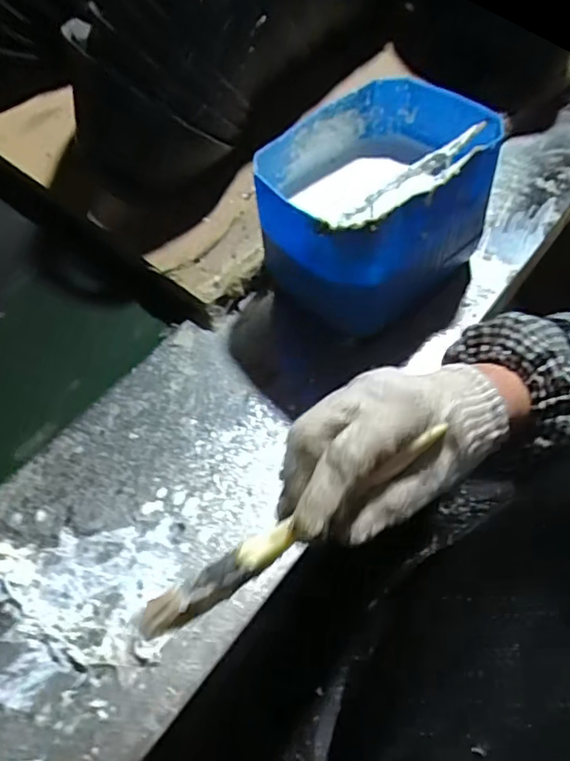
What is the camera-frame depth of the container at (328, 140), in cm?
51.0
